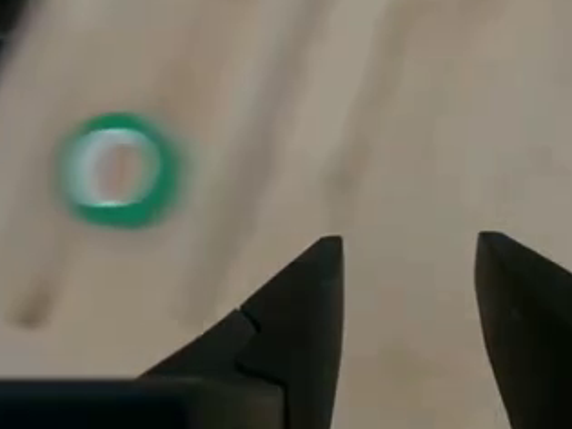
Operator: Can you estimate how wide the green tape roll at x=128, y=206 actually is (metres)? Answer in JSON.
Robot: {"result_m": 0.063}
Operator: How far into the scene is the green tape roll at x=128, y=206, counting from the camera (metres)? Answer in JSON.
Robot: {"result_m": 0.303}
